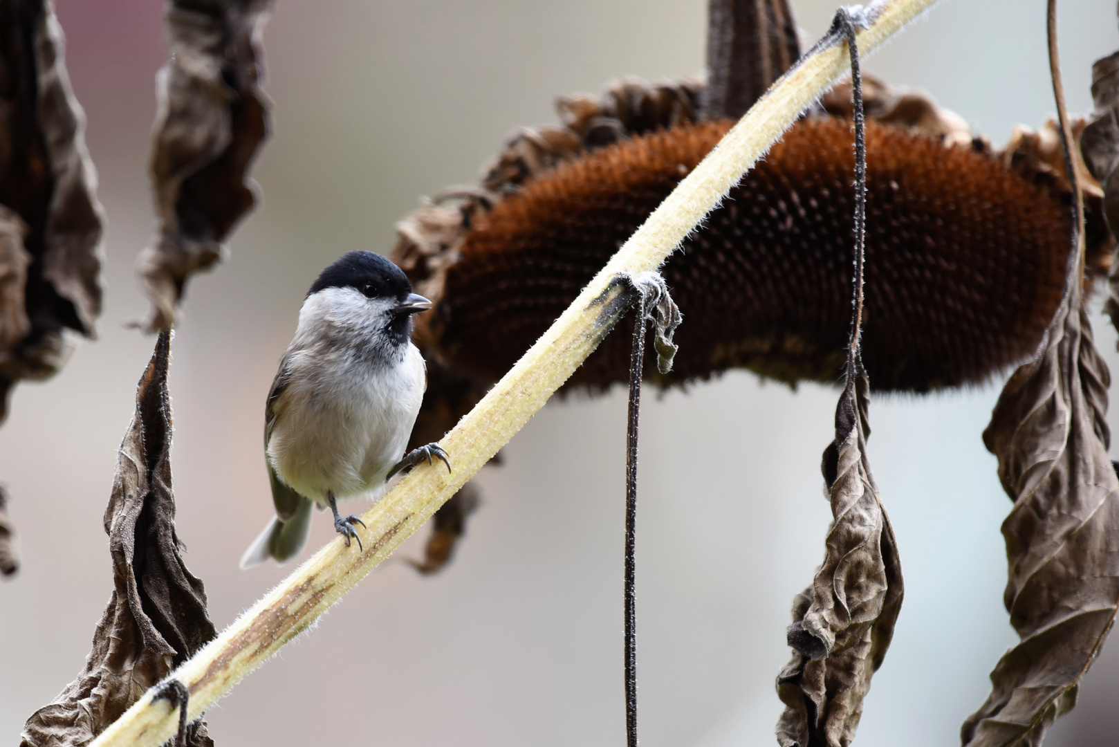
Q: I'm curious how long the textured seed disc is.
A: about 17.0 centimetres
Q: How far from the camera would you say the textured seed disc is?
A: about 41.9 centimetres
